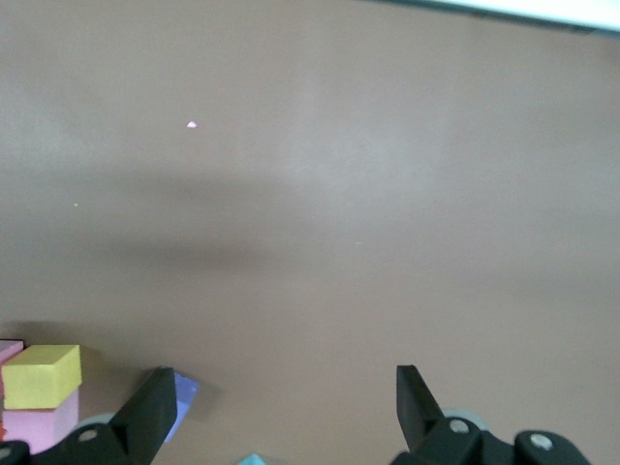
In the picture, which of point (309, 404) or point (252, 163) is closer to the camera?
point (252, 163)

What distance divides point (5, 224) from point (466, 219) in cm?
63.0

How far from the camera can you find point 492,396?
22.91 inches

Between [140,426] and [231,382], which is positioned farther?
[231,382]

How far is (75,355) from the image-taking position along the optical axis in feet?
1.684

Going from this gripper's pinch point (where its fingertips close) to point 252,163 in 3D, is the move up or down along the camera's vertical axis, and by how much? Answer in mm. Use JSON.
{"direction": "up", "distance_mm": 155}

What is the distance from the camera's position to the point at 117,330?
52.5cm

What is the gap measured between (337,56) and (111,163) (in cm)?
32.9

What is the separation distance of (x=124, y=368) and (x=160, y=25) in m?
0.467

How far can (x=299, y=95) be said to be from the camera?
495 millimetres

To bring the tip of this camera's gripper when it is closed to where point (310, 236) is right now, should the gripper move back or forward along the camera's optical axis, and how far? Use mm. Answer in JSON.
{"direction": "forward", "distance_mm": 361}

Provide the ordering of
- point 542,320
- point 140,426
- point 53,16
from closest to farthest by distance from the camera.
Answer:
point 140,426, point 53,16, point 542,320

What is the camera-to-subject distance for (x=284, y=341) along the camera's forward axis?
0.545m

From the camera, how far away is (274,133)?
1.640ft

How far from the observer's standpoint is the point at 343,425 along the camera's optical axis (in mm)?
571

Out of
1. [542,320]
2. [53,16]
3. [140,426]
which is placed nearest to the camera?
[140,426]

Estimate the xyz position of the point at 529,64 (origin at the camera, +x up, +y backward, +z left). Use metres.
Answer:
(0.233, -0.510, -0.299)

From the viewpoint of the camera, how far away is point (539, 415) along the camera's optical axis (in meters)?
0.593

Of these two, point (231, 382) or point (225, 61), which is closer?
point (225, 61)

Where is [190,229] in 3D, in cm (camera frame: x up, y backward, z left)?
(0.7, -51.1, 16.6)

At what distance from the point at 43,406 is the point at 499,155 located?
69.1cm

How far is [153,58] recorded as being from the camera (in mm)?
475

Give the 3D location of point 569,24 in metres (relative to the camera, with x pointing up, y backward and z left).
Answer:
(0.285, -0.506, -0.350)

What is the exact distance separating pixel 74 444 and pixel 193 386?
1.551ft

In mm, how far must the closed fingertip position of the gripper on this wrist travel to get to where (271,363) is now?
409

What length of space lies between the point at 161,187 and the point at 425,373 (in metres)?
0.469

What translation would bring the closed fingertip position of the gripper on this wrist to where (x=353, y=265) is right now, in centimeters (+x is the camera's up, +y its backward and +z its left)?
(1.4, -37.1, -6.9)
